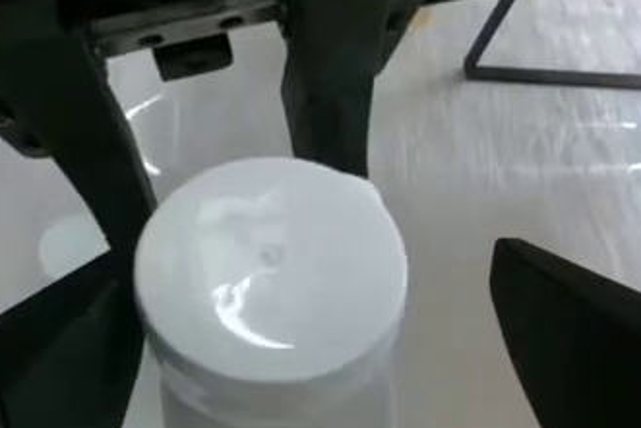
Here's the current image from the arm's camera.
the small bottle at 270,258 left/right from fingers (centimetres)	left 1
